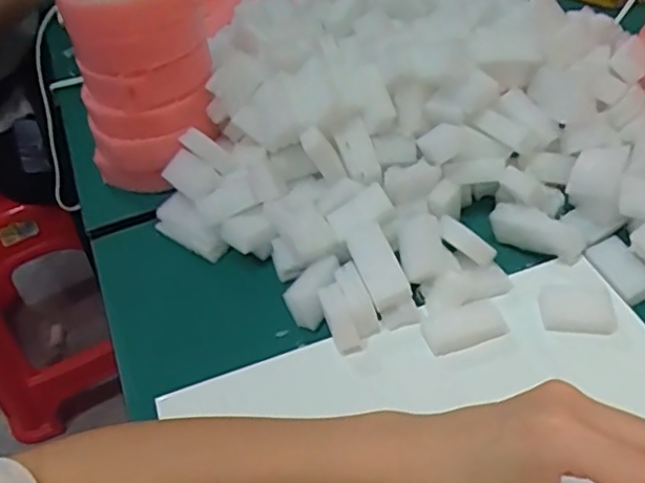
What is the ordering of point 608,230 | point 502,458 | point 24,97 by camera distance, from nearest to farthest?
1. point 502,458
2. point 608,230
3. point 24,97

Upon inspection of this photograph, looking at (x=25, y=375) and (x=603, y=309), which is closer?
(x=603, y=309)

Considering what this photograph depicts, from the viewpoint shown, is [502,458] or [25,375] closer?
[502,458]

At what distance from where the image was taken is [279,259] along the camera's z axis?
47.1 cm

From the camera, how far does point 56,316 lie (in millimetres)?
1461

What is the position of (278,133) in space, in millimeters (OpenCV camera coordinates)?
(-34, -83, 508)

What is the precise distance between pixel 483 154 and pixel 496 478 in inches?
10.60

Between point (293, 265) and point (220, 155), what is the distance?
0.362 ft

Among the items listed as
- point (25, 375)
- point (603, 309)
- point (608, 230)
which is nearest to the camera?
point (603, 309)

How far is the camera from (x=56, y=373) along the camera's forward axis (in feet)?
3.90

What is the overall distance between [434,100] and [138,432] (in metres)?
0.30

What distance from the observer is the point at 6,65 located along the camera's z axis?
824 millimetres

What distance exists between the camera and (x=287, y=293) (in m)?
0.43

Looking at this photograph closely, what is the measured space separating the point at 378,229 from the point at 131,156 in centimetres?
21.0

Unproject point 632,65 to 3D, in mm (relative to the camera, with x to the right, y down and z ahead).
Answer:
(232, -131, 491)

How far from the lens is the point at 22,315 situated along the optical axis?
1388 millimetres

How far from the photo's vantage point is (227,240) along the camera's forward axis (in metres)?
0.47

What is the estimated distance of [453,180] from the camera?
46.5 cm

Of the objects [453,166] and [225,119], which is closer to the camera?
[453,166]

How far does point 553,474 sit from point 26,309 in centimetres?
138.5

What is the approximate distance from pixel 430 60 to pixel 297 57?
9.7cm

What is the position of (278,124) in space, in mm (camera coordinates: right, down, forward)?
(-34, -90, 505)

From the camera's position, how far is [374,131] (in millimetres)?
488
